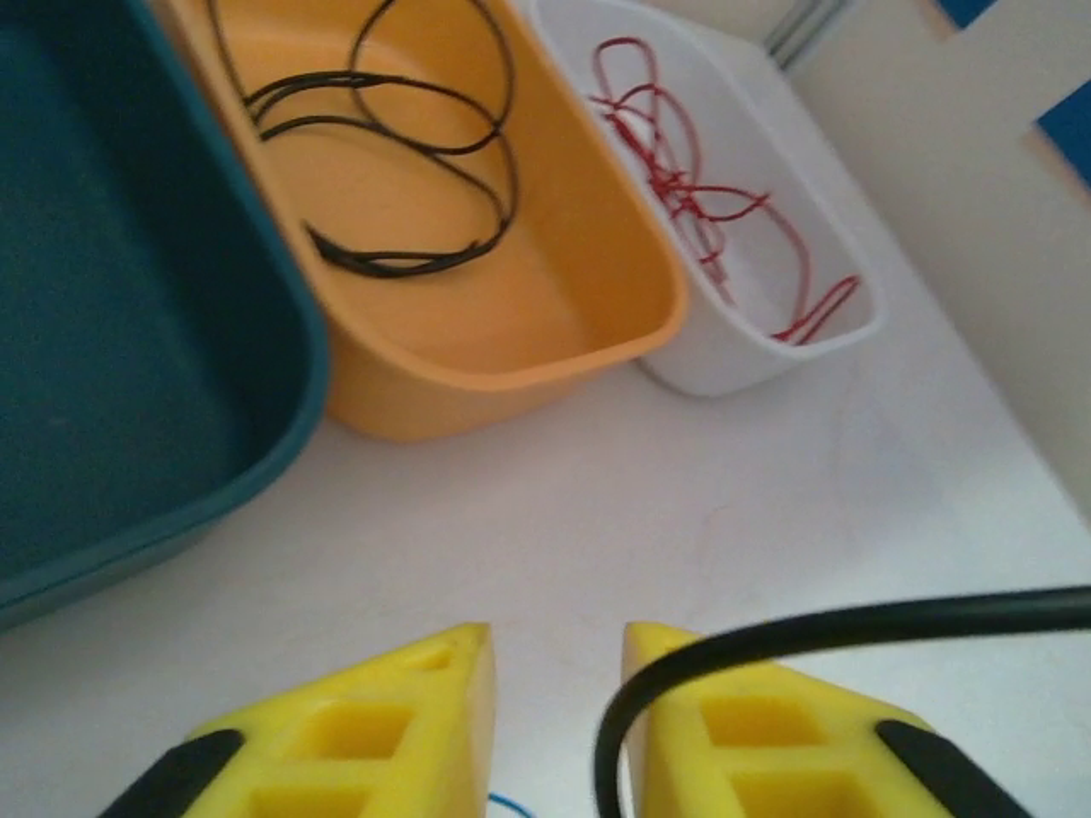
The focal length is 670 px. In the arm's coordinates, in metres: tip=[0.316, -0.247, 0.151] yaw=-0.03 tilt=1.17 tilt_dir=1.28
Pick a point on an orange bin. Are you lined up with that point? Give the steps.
Orange bin: pixel (464, 348)
Where the gripper would land if lowered straight down: (311, 779)
Offset right in the picture ≈ 0.028 m
Offset up in the picture ≈ 0.164 m
Picture right, in the arm's axes = (cos(yaw), sin(yaw)) = (cos(-0.03), sin(-0.03)) = (1.000, -0.030)
Picture up, in the arm's axes = (-sin(yaw), cos(yaw)) = (0.030, 1.000)
Move = offset right · picture right + offset up · picture up = 0.028 · (1.000, -0.030) + 0.164 · (0.030, 1.000) = (0.033, 0.163) m
New position = tip + move = (0.316, -0.247) + (0.033, 0.163) = (0.349, -0.084) m
Length of the move = √(0.033² + 0.163²) = 0.166 m
Lined up (within 0.02 m)? 0.166 ≥ 0.02, so no
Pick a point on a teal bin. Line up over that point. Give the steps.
Teal bin: pixel (164, 336)
Where the gripper would land if lowered straight down: (311, 779)
Offset right in the picture ≈ -0.077 m
Offset up in the picture ≈ 0.123 m
Picture right, in the arm's axes = (cos(yaw), sin(yaw)) = (cos(-0.03), sin(-0.03)) = (1.000, -0.030)
Picture up, in the arm's axes = (-sin(yaw), cos(yaw)) = (0.030, 1.000)
Move = offset right · picture right + offset up · picture up = -0.077 · (1.000, -0.030) + 0.123 · (0.030, 1.000) = (-0.073, 0.125) m
New position = tip + move = (0.316, -0.247) + (-0.073, 0.125) = (0.243, -0.122) m
Length of the move = √((-0.073)² + 0.125²) = 0.145 m
Lined up to begin with (within 0.02 m)? 0.145 ≥ 0.02, so no
